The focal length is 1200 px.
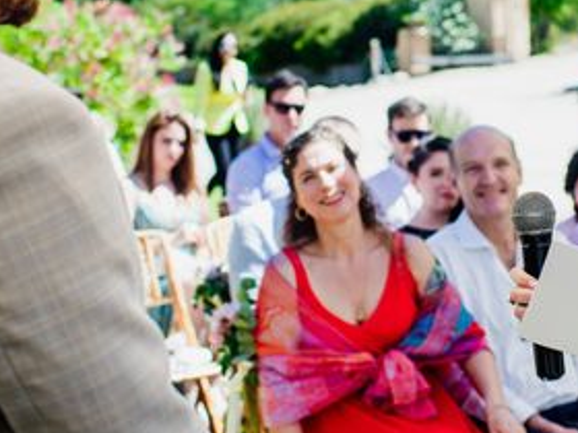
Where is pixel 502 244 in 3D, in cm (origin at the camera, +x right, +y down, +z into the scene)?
(86, 11, 479)

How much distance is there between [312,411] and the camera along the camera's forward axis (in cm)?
392

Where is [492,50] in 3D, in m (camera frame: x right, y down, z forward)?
(6.07, -4.97, 35.49)

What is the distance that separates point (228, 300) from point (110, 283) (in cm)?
346

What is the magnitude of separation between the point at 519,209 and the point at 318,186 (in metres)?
1.52

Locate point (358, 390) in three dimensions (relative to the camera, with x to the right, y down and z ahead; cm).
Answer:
(23, 57, 400)

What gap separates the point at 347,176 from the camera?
13.6 ft

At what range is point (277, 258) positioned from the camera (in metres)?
4.14

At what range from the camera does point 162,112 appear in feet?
24.7

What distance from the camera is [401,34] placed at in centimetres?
3342

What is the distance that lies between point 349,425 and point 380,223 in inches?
28.5

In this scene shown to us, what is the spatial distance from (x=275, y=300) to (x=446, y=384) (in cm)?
68

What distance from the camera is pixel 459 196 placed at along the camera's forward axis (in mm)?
5328

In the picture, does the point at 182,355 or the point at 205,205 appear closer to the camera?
the point at 182,355

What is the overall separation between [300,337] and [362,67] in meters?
32.4

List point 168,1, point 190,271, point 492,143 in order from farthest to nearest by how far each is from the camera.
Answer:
point 168,1
point 190,271
point 492,143

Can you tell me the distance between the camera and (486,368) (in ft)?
13.6

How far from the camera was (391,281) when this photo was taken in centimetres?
405

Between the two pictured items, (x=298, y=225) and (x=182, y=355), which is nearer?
(x=298, y=225)

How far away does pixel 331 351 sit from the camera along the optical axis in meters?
3.94

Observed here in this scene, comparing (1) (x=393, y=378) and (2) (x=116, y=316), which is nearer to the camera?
(2) (x=116, y=316)

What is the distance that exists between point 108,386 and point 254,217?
436 centimetres

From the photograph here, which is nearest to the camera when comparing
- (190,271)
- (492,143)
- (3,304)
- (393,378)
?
(3,304)
